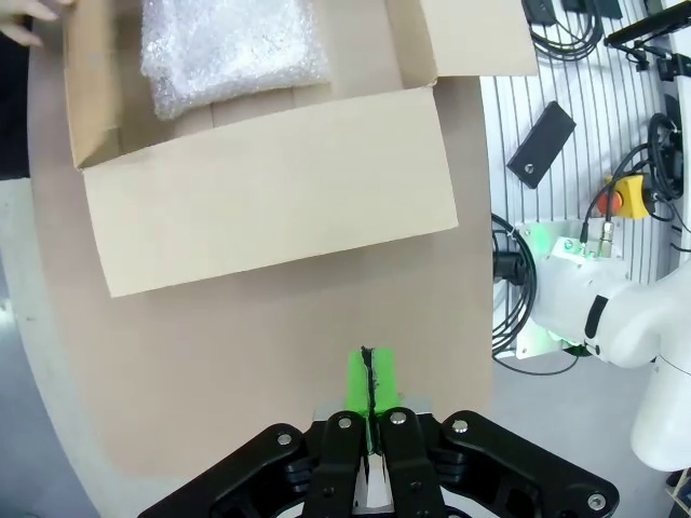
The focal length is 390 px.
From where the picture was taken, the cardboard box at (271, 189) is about 320 mm away.
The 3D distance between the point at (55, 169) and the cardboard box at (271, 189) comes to 333 mm.
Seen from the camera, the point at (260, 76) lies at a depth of 358 mm.
